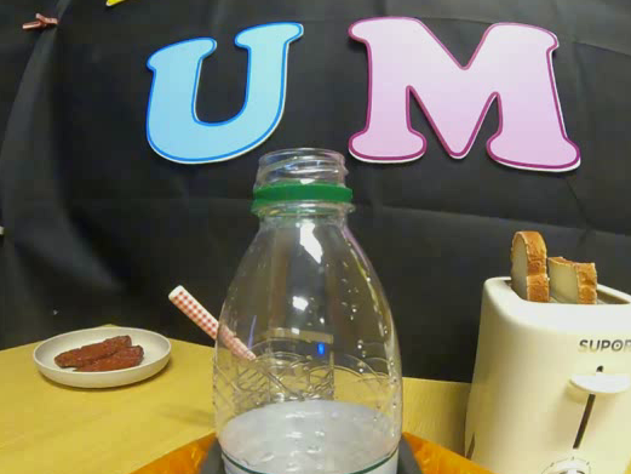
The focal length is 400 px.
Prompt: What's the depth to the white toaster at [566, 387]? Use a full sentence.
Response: From where the picture was taken, the white toaster at [566, 387] is about 6.9 inches away.

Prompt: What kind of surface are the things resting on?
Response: A yellowish tabletop

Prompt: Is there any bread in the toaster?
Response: Yes, there is.

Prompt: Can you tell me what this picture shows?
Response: A clear plastic bottle with a green ring stands in front of a table holding a cream toaster with bread and a plate of reddish-brown food, with big letters U and M on a black backdrop.

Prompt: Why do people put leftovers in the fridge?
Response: The cold slows down the growth of bacteria, so the food keeps longer.

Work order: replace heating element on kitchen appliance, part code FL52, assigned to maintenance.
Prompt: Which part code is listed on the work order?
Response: The part code listed is FL52.

